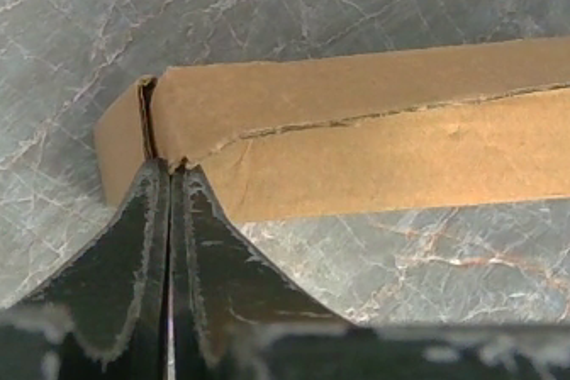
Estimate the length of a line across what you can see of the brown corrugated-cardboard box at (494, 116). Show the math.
Physical span ≈ 3.5 cm
Endpoints: (489, 44), (500, 200)
Span in pixels = √((500 − 489)² + (200 − 44)²) = 156 px
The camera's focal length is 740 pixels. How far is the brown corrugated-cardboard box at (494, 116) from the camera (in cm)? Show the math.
Depth = focal length × physical span / span in pixels = 740 × 3.5 / 156 = 16.6 cm
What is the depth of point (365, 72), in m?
0.158
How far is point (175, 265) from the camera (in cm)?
9.7
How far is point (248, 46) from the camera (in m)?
0.295
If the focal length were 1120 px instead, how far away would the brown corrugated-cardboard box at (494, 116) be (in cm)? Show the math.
Depth = focal length × physical span / span in pixels = 1120 × 3.5 / 156 = 25.1 cm
